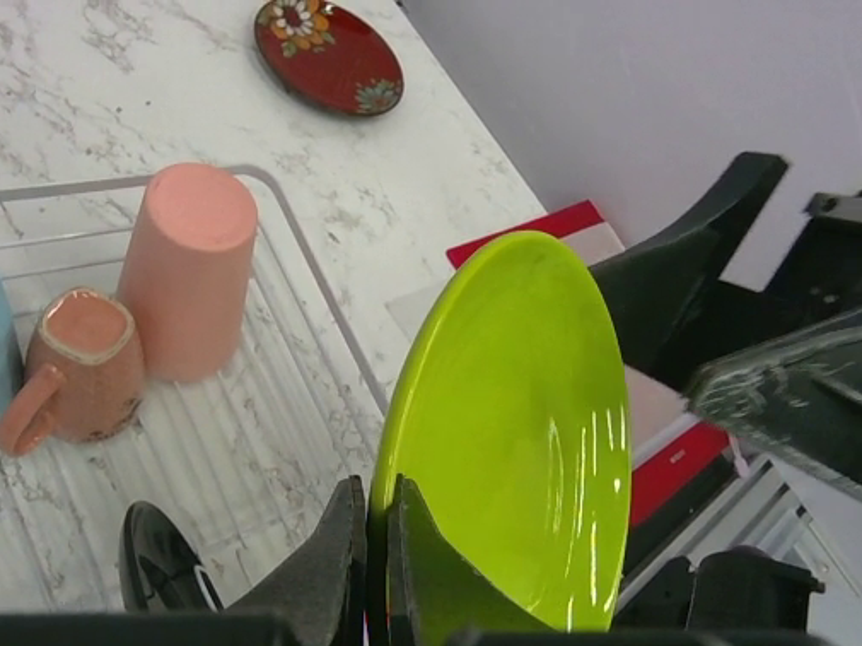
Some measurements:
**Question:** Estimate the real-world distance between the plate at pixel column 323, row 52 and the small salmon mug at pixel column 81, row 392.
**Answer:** Approximately 48.8 cm.

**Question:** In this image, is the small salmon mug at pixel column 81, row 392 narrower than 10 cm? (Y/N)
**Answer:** Y.

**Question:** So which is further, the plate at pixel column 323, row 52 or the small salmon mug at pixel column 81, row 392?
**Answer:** The plate.

